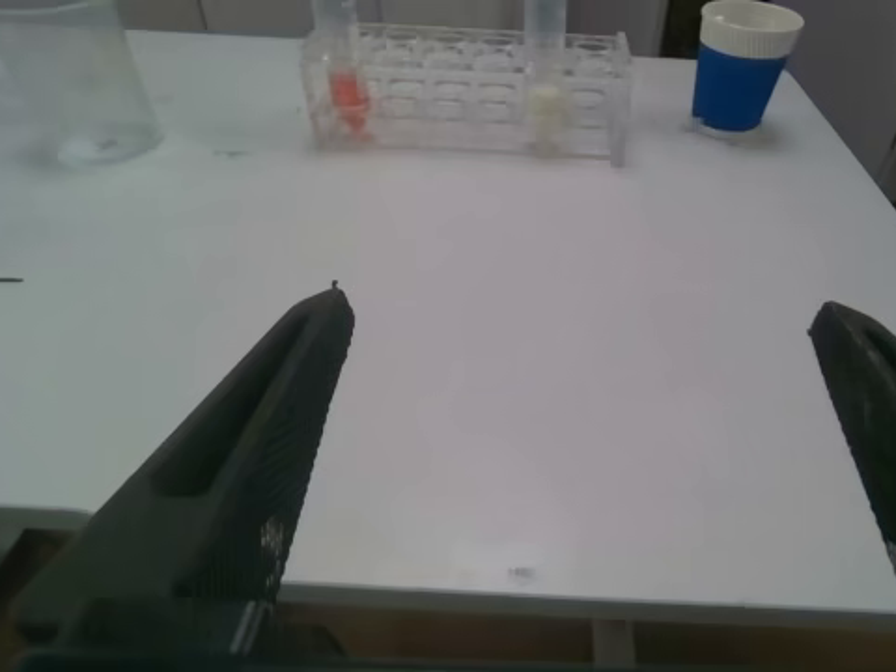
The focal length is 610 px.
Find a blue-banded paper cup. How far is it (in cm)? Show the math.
Position in the image: (725, 109)
Opposite edges: (698, 64), (780, 72)
Apparent size = √((780 - 698)² + (72 - 64)²) = 82 px
Physical size ≈ 6.3 cm
Depth = focal length × physical size / apparent size = 610 × 6.3 / 82 = 46.9 cm
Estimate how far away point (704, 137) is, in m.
0.51
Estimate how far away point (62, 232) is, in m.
0.38
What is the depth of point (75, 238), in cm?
37.4
